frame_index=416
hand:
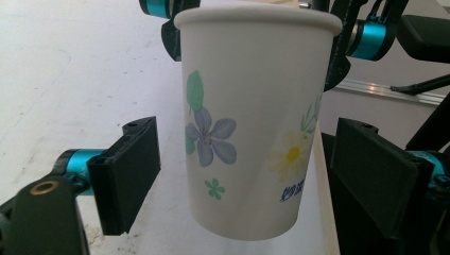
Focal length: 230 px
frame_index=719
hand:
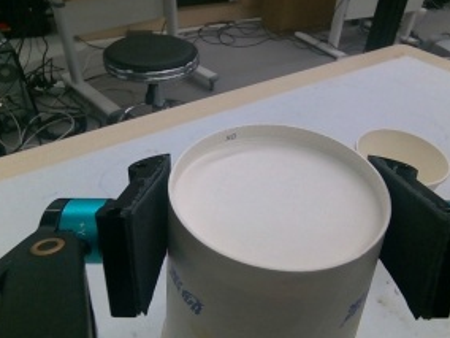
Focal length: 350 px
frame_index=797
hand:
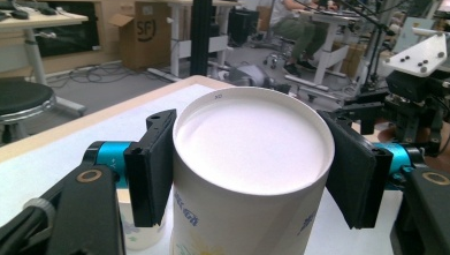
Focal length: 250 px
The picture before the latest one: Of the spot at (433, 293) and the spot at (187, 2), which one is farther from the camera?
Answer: The spot at (187, 2)
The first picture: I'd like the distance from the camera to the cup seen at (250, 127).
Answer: Around 2.9 inches
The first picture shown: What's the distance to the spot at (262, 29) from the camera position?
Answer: Around 2.8 inches
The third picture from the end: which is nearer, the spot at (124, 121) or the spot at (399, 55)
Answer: The spot at (124, 121)
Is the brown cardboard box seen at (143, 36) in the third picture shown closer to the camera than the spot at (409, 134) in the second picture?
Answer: Nope
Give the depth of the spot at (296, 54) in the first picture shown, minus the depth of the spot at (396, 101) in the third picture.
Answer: -9.0 inches
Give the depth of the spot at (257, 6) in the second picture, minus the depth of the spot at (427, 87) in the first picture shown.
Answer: 69.5 inches
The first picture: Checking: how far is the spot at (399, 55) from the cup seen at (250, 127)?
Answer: Around 63.8 inches
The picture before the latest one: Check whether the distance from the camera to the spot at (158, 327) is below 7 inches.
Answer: Nope
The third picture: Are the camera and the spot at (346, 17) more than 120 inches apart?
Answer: Nope
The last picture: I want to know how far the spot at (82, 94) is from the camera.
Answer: Around 77.4 inches
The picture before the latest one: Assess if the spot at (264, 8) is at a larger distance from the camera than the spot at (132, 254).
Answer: Yep
